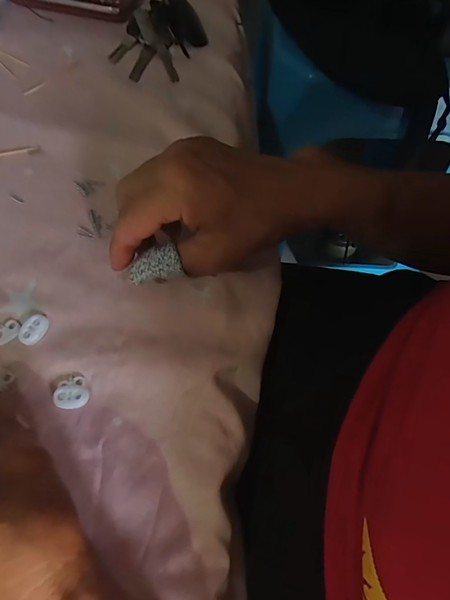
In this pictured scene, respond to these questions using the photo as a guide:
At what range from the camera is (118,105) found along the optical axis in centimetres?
34.2

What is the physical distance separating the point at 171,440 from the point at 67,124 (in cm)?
27.3

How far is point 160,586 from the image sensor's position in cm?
21.4

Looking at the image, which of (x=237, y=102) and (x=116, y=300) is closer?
(x=116, y=300)

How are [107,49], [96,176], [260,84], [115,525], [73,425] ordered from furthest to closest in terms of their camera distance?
[260,84] > [107,49] > [96,176] > [73,425] > [115,525]

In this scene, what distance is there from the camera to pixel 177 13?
0.37 m

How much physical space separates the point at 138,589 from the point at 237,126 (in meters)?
0.35

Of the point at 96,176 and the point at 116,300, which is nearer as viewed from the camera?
the point at 116,300

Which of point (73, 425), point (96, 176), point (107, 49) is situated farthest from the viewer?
point (107, 49)

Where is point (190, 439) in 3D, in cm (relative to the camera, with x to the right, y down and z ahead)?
(-2.2, 9.1, 24.7)

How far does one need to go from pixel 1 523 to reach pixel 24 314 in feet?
0.49

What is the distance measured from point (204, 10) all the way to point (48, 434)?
40.7cm

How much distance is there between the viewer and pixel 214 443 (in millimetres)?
246

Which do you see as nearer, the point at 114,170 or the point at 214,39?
the point at 114,170

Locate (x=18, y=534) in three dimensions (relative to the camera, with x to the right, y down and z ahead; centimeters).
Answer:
(-8.9, 10.1, 16.6)

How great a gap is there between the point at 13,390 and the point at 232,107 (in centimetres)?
28.8

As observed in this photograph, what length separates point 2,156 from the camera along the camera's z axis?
12.93 inches

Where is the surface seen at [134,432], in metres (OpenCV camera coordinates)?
(-0.059, 0.087, 0.250)

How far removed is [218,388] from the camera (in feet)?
0.83

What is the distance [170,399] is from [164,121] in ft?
0.74

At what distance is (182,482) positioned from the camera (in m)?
0.23

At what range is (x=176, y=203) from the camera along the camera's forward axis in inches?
8.55

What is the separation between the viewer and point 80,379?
26.1cm
